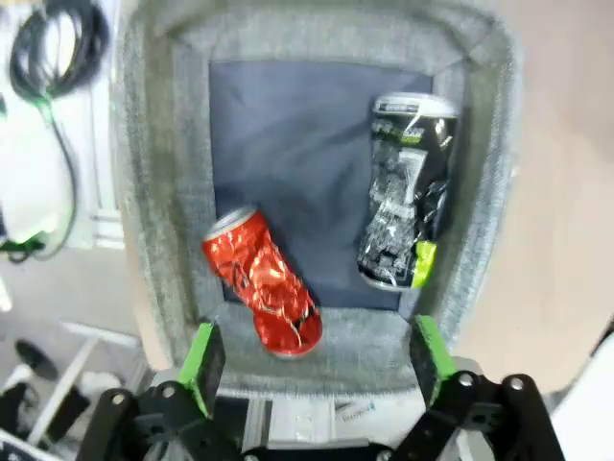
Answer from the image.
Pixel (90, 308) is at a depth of 1.507 metres.
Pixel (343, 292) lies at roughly 0.301 metres from the camera.
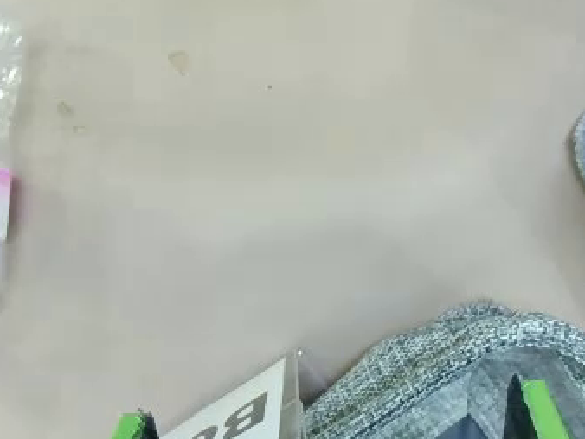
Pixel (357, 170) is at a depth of 0.252 metres.
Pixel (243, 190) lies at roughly 0.258 metres from the camera.
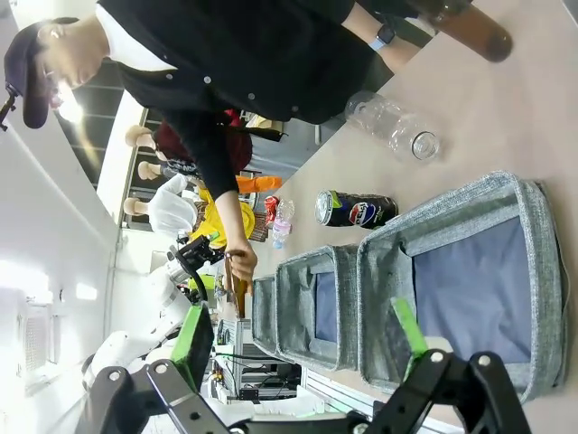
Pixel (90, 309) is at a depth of 3.923 metres.
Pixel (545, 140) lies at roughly 0.274 metres from the camera.
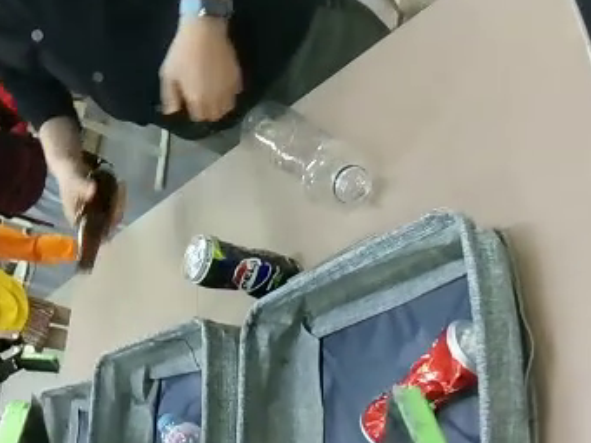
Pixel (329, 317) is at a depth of 0.653 metres.
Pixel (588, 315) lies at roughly 0.443 metres from the camera.
